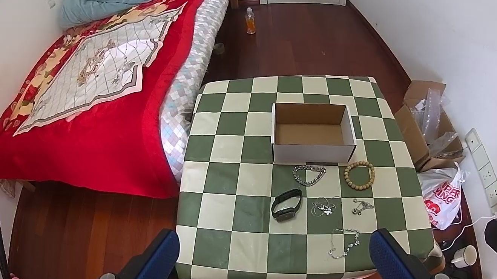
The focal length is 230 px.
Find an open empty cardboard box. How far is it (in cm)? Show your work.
Pixel: (312, 133)
Endpoints: (313, 163), (314, 103)
Apparent size = √((314 − 313)² + (163 − 103)²) = 60 px
Physical size ≈ 14.0 cm
Distance = focal length × physical size / apparent size = 230 × 14.0 / 60 = 53.7 cm
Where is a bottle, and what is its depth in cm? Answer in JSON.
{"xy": [250, 20], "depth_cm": 153.4}
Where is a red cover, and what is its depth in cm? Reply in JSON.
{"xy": [111, 136], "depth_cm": 54.0}
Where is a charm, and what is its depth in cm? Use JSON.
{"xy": [323, 207], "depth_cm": 45.7}
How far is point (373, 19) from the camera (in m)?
1.531
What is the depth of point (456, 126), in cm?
84.8
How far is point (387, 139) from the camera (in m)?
0.543
